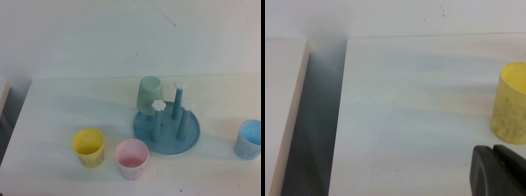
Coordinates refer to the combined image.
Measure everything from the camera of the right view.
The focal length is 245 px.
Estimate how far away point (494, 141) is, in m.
0.337
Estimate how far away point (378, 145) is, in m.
0.332
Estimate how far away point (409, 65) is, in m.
0.497
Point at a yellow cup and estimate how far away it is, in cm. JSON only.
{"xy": [512, 108], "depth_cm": 29.3}
